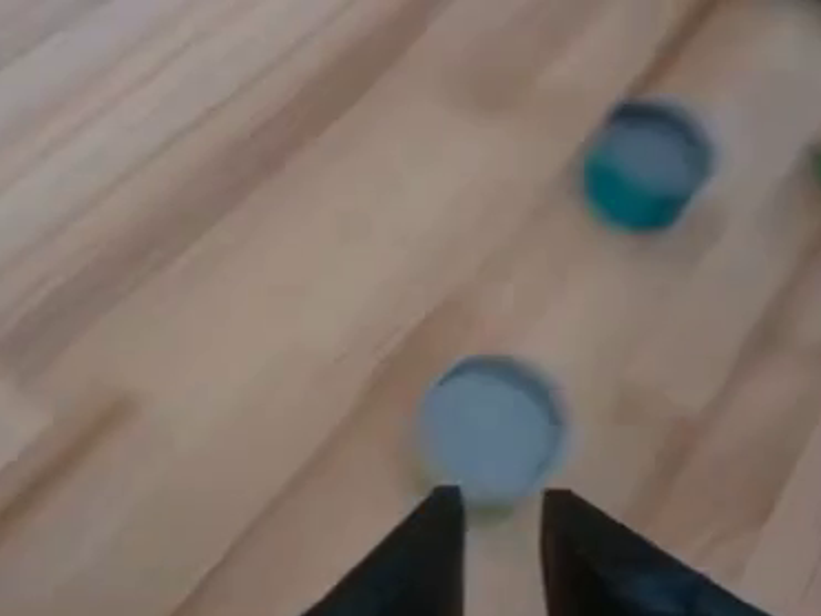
Prompt: Give me the fingertip distance to the yellow-green can near <490, 428>. Answer in cm.
Response: 19.4

